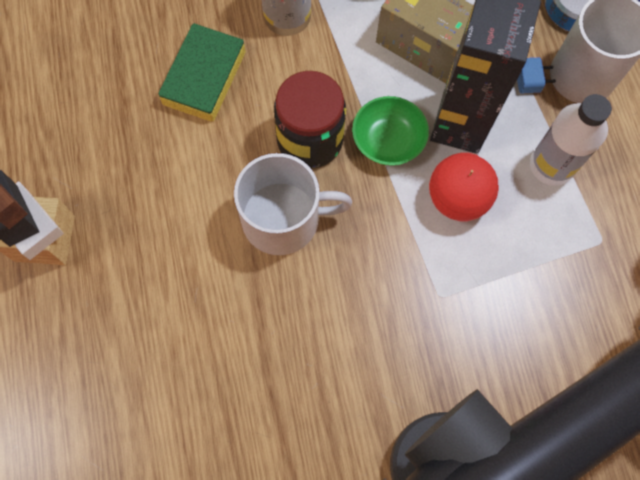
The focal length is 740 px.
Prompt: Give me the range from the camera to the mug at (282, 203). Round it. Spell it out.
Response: Eighty-six centimetres

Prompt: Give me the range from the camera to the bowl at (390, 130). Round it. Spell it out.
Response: Eighty-nine centimetres

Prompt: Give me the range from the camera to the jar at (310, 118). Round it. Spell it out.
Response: Seventy-nine centimetres

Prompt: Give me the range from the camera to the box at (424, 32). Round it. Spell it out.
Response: Eighty-five centimetres

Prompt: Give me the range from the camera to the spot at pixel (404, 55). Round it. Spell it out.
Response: Ninety-two centimetres

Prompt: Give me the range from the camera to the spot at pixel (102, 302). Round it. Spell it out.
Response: Eighty-three centimetres

